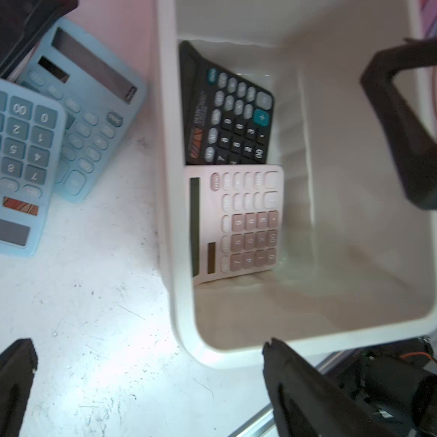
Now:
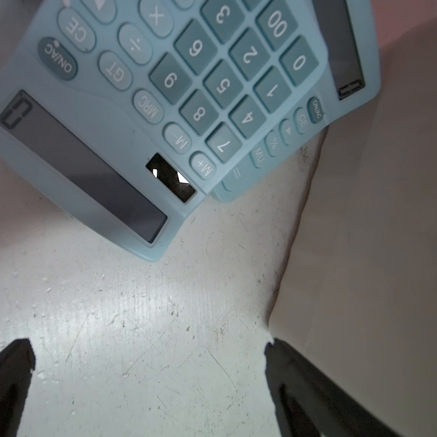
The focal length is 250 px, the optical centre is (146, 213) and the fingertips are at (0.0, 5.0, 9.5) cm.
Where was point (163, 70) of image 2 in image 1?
out of view
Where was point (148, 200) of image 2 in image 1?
[14, 222]
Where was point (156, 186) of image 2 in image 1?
[14, 213]
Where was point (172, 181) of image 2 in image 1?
[21, 207]
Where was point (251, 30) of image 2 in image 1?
[10, 118]
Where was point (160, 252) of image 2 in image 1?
[31, 249]
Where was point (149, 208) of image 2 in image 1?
[16, 227]
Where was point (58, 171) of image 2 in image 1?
out of view
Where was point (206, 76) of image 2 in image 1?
[3, 149]
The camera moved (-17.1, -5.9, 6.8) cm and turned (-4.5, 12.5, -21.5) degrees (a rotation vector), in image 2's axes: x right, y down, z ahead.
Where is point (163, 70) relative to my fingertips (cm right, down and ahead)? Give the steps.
In image 1: out of view, so can't triangulate
Depth by eye ≈ 11.3 cm
Right of the camera ≈ 0.8 cm
Down from the camera ≈ -6.0 cm
From the fingertips = (right, down, depth) - fingertips = (0.8, -6.0, 11.3) - (0.0, 5.0, 9.5) = (0.8, -11.0, 1.8) cm
Is that point where the fingertips would close? no
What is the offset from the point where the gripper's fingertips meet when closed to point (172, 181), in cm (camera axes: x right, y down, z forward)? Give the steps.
In image 1: (21, 207)
Lens distortion: small
Without the rotation = (21, 207) rotated by (4.5, -12.5, 21.5) degrees = (-40, 121)
Parallax in x = -40 - 172 = -212 px
Pixels from centre = -40 - 146 = -186 px
Depth = (focal length · move right - pixels from centre · move ahead) / parallax = (250 · (-17.1) - (-186) · 6.8) / (-212) = (-4275 - (-1264.8)) / (-212) = -3010.2 / (-212) = 14.2 cm
Right of the camera = (x - centre x) · depth / focal length = (172 - 146) · 14.2 / 250 = 1.5 cm
Down from the camera = (y - centre y) · depth / focal length = (181 - 213) · 14.2 / 250 = -1.8 cm
From the fingertips = (right, down, depth) - fingertips = (1.5, -1.8, 14.2) - (0.0, 5.0, 9.5) = (1.5, -6.8, 4.7) cm
Is that point where the fingertips would close? no
